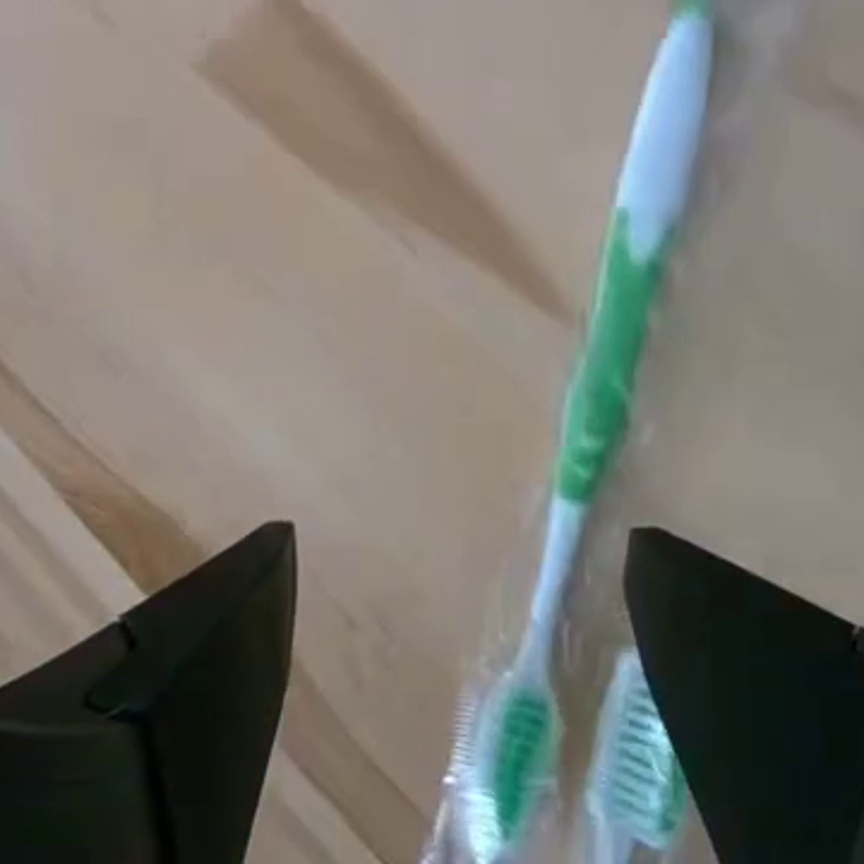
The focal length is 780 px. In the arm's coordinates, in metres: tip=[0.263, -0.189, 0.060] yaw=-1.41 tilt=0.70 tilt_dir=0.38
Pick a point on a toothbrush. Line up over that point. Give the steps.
Toothbrush: pixel (613, 361)
Spot straight below the gripper: (501, 615)
Gap right in the image ~ 0.026 m
Gap up in the image ~ 0.052 m
Image right, in the arm's axes = (cos(yaw), sin(yaw)) = (cos(-1.41), sin(-1.41)) = (0.160, -0.987)
Image up, in the arm's axes = (-sin(yaw), cos(yaw)) = (0.987, 0.160)
Move = gap right * image right + gap up * image up = 0.026 * (0.160, -0.987) + 0.052 * (0.987, 0.160) = (0.055, -0.017) m
New position = tip + move = (0.263, -0.189) + (0.055, -0.017) = (0.318, -0.206) m
Distance to move = sqrt(0.055**2 + (-0.017)**2) = 0.058 m
Lined up before moving (within 0.02 m)? 0.058 >= 0.02, so no
